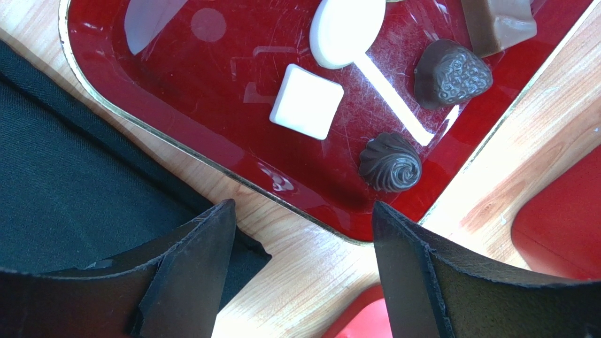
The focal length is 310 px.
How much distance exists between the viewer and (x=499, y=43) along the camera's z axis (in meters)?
0.127

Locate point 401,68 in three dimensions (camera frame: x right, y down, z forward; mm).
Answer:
(45, -48, 141)

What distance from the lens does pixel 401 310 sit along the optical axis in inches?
4.05

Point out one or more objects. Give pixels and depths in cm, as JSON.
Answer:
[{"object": "wooden table", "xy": [494, 176], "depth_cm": 16.6}, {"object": "dark red tray", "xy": [176, 84], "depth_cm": 13.2}]

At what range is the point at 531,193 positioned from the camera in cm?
17.3

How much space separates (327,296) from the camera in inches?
6.98

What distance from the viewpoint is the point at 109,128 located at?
13.0 centimetres

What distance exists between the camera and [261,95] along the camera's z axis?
0.452ft

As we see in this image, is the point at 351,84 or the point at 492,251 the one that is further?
the point at 492,251

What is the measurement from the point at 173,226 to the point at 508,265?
0.131 m

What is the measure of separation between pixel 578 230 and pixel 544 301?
140 millimetres

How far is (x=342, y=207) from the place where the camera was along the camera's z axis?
0.157 m

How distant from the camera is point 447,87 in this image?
0.129m

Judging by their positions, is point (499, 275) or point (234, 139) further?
point (234, 139)

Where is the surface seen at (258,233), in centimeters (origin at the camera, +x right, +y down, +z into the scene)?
(-2.4, 3.2, 16.0)

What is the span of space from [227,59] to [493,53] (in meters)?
0.116

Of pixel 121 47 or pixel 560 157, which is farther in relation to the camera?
pixel 560 157

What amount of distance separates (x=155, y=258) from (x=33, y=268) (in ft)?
0.379
